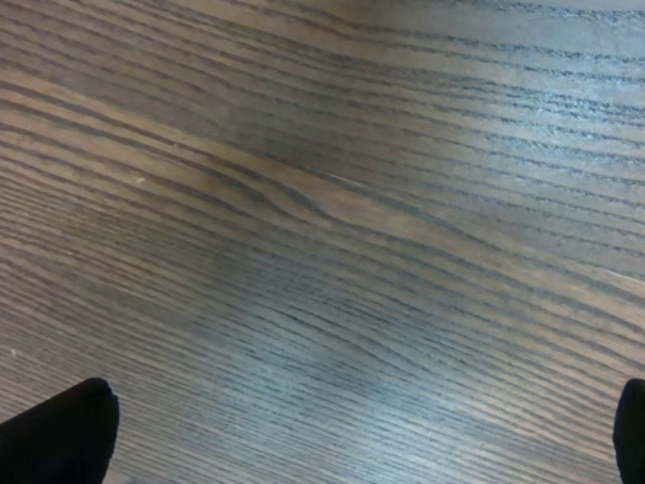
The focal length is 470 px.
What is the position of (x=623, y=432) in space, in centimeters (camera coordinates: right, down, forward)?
(5.4, 3.4, 8.0)

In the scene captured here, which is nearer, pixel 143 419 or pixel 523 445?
pixel 523 445

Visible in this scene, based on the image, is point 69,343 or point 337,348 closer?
point 337,348

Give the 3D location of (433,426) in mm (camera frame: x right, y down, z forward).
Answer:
(45, 75, 188)

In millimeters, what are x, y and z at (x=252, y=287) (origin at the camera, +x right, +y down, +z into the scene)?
(-27, 18, 187)

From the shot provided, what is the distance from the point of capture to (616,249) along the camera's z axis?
0.156 m

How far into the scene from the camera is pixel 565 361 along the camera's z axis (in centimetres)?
17.0

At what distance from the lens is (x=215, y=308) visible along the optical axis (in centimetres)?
19.3

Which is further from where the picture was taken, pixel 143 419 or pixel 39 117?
pixel 143 419

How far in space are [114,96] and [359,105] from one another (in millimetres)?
91

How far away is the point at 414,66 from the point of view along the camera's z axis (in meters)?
0.154

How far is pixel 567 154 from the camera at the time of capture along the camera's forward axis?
15.1 centimetres

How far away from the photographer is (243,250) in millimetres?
184

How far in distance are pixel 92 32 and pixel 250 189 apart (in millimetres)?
78

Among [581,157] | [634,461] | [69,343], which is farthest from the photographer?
[69,343]

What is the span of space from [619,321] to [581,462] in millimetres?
62

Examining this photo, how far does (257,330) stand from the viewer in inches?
7.57

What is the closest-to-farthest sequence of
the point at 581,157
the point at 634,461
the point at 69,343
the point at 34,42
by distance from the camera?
the point at 634,461
the point at 581,157
the point at 34,42
the point at 69,343

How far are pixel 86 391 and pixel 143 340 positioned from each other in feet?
0.381

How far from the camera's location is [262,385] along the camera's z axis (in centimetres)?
19.9

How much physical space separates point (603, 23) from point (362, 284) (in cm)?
11.7

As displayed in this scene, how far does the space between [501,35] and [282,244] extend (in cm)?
10.4

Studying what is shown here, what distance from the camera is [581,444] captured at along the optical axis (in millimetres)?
177
